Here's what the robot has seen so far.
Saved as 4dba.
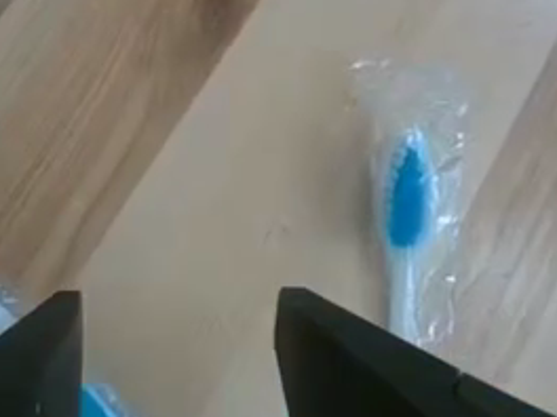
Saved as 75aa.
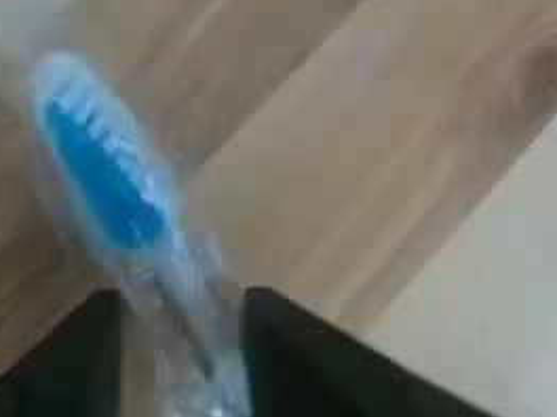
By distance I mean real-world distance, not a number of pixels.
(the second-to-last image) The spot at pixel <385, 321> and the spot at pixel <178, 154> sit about 0.076 metres from each other.
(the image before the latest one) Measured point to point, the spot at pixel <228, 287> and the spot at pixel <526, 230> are 0.107 metres apart.
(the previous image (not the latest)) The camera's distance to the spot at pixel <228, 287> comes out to 0.160 metres.
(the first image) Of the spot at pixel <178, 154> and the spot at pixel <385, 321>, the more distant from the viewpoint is the spot at pixel <385, 321>.
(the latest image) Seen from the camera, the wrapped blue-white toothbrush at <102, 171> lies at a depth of 0.097 metres.
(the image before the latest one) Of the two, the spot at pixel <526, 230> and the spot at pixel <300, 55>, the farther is the spot at pixel <526, 230>.
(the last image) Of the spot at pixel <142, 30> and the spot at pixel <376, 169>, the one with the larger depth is the spot at pixel <376, 169>.
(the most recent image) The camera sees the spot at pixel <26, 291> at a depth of 0.100 metres.
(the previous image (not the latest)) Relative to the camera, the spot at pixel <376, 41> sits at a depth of 0.184 metres.
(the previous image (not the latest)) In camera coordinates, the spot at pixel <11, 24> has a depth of 0.125 metres.
